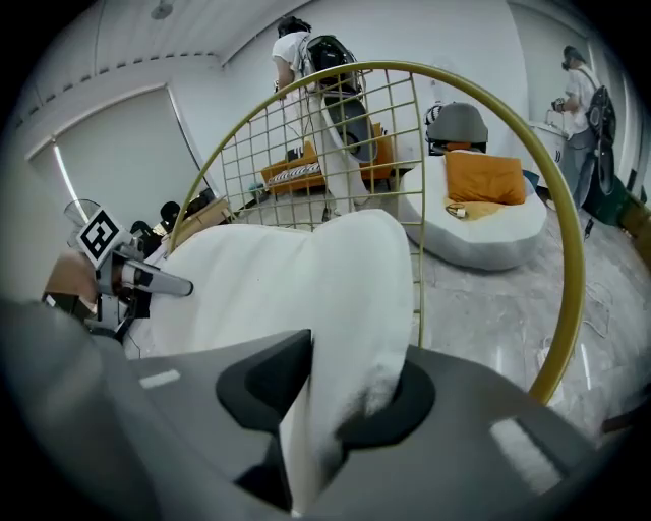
The camera sees the point at (219, 142) at a depth of 1.81 m.
The distance between the camera and the point at (438, 226) comes out to 0.64 m.
The point at (438, 132) lies at roughly 0.79 m from the camera.
